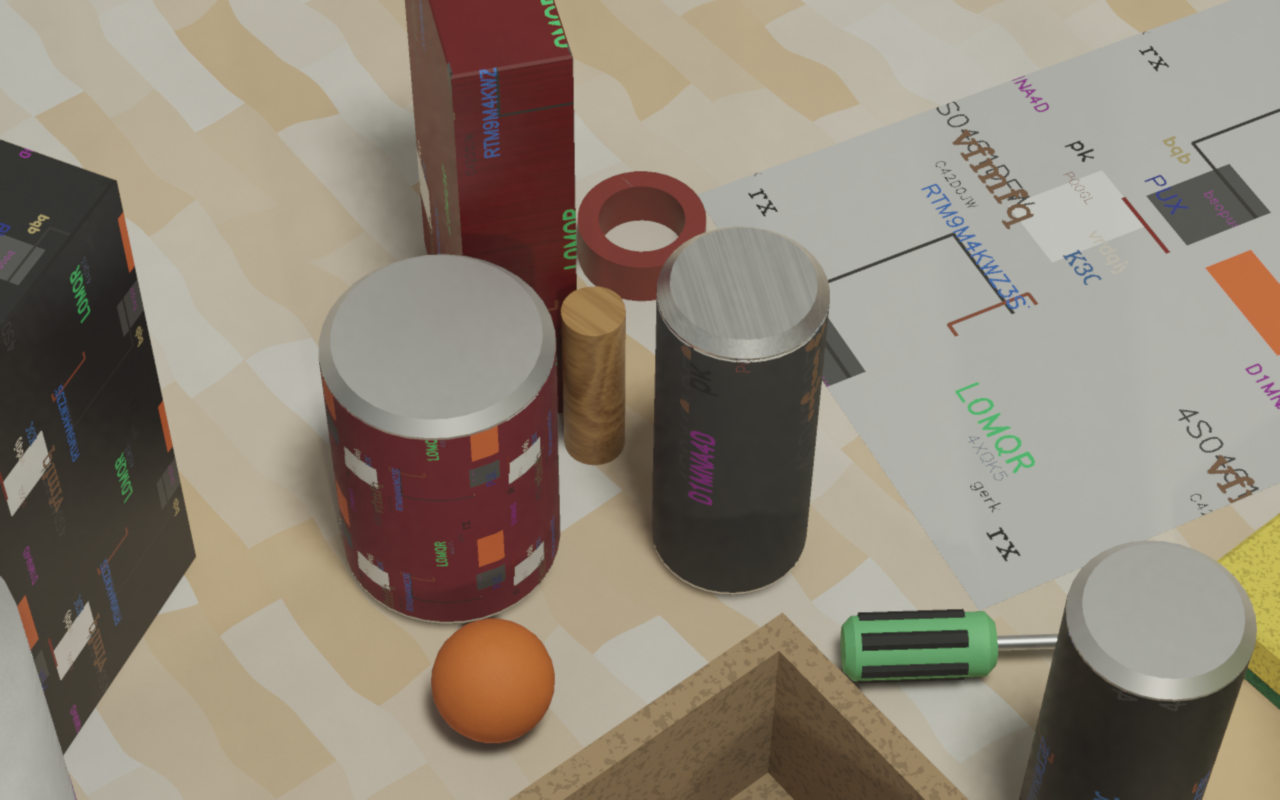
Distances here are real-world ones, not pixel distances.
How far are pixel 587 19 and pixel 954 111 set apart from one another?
5.99 inches

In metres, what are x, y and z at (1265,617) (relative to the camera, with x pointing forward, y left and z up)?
(0.880, -0.203, -0.071)

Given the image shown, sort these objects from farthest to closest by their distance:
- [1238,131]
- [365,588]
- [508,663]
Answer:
[1238,131] > [365,588] > [508,663]

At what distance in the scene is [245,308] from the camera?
0.991 metres

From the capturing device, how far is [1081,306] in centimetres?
99.5

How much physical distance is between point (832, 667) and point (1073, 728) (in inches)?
3.03

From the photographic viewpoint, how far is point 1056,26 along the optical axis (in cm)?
108.6

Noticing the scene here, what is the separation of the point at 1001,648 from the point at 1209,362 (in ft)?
0.517

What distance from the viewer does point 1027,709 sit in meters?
0.889

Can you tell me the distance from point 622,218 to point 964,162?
0.443 ft

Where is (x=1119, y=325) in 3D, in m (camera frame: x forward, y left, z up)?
(0.990, -0.175, 0.027)

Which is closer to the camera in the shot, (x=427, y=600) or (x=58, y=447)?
(x=58, y=447)

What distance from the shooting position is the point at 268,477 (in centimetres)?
94.4

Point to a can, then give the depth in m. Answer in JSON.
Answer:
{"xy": [736, 406], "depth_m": 0.830}

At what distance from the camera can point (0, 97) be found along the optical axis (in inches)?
41.60

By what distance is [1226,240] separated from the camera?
1016 millimetres

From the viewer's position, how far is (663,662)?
2.948 ft
